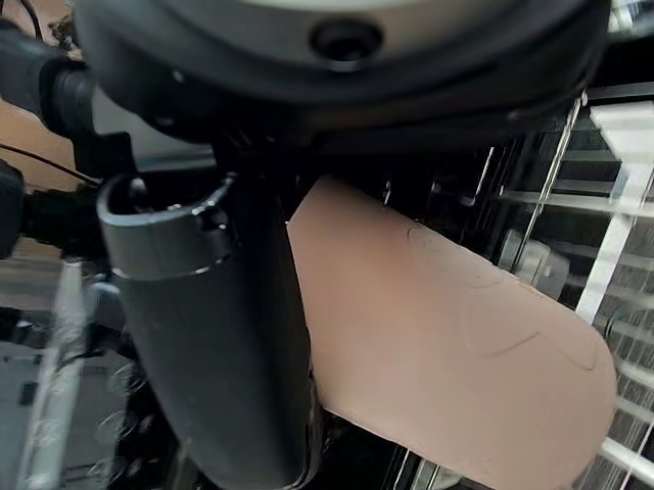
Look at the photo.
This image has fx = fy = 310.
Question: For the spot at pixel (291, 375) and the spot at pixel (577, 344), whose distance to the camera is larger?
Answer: the spot at pixel (577, 344)

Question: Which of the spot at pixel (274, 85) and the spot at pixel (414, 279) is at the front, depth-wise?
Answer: It's the spot at pixel (274, 85).

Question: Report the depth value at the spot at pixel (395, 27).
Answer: Close to 40 millimeters.

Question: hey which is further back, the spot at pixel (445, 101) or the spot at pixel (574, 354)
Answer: The spot at pixel (574, 354) is further away.

